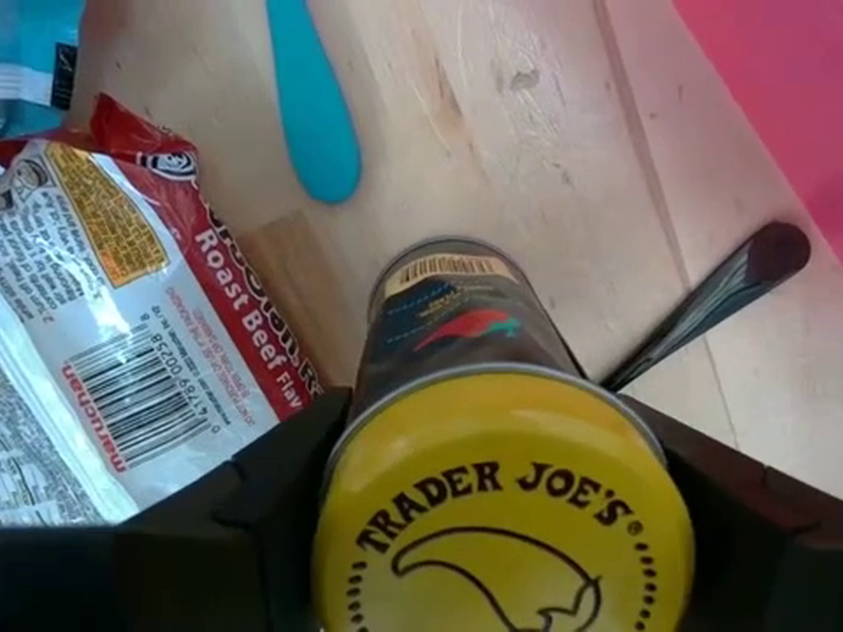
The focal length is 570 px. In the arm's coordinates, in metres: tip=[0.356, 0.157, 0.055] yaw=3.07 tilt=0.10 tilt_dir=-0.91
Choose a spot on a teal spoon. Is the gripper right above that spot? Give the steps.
Teal spoon: at (322, 139)
Going straight down, the gripper lands at: (481, 417)
Offset right in the image ~ -0.042 m
Offset up in the image ~ 0.051 m
Image right, in the arm's axes = (cos(yaw), sin(yaw)) = (cos(3.07), sin(3.07)) = (-0.997, 0.072)
Image up, in the arm's axes = (-sin(yaw), cos(yaw)) = (-0.072, -0.997)
Move = offset right * image right + offset up * image up = -0.042 * (-0.997, 0.072) + 0.051 * (-0.072, -0.997) = (0.038, -0.054) m
New position = tip + move = (0.356, 0.157) + (0.038, -0.054) = (0.394, 0.103) m
Length of the move = sqrt(0.038**2 + (-0.054)**2) = 0.066 m
Lined up (within 0.02 m)? 0.066 >= 0.02, so no
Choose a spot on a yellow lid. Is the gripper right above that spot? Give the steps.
Yellow lid: at (504, 524)
Going straight down, the gripper lands at: (481, 417)
Offset right in the image ~ 0.002 m
Offset up in the image ~ 0.006 m, ignoring height (the point only appears below the landing spot because of the viewpoint)
Image right, in the arm's axes = (cos(yaw), sin(yaw)) = (cos(3.07), sin(3.07)) = (-0.997, 0.072)
Image up, in the arm's axes = (-sin(yaw), cos(yaw)) = (-0.072, -0.997)
Move = offset right * image right + offset up * image up = 0.002 * (-0.997, 0.072) + 0.006 * (-0.072, -0.997) = (-0.002, -0.006) m
New position = tip + move = (0.356, 0.157) + (-0.002, -0.006) = (0.354, 0.151) m
Length of the move = sqrt((-0.002)**2 + (-0.006)**2) = 0.006 m
Lined up (within 0.02 m)? 0.006 < 0.02, so yes
